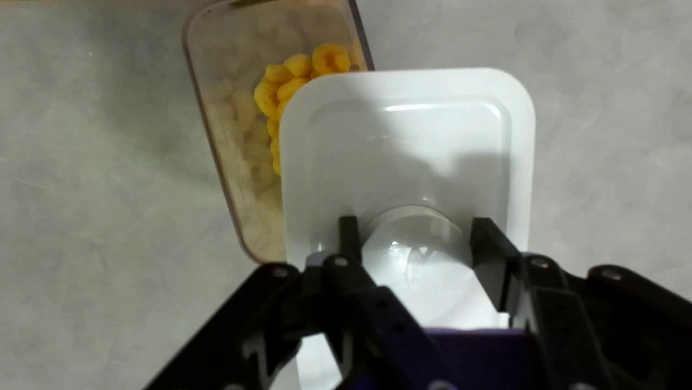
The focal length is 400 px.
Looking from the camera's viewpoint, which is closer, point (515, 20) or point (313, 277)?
point (313, 277)

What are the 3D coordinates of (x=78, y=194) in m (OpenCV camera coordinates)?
(-0.269, -0.003, 0.397)

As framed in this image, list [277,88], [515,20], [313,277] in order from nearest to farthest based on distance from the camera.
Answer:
[313,277], [277,88], [515,20]

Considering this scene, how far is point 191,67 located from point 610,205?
412 mm

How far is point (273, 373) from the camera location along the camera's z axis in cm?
11.0

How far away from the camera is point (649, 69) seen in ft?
1.171

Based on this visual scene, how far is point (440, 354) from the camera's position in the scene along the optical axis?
0.077 metres

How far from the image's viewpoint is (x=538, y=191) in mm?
371

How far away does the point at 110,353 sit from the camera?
40.6 cm

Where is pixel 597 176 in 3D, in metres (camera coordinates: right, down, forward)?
(0.231, -0.019, 0.367)

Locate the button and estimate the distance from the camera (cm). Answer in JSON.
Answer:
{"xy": [418, 265], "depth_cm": 16.3}

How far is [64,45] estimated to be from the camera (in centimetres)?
38.7

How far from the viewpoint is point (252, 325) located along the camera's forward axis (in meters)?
0.095

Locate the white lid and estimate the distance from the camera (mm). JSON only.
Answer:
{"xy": [405, 141], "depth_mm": 165}

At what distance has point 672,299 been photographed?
0.106 metres

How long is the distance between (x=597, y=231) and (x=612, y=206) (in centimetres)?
2.6

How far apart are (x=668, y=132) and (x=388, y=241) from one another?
1.143 feet

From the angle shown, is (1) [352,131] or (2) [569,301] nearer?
(2) [569,301]

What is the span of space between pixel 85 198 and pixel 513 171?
1.325 ft
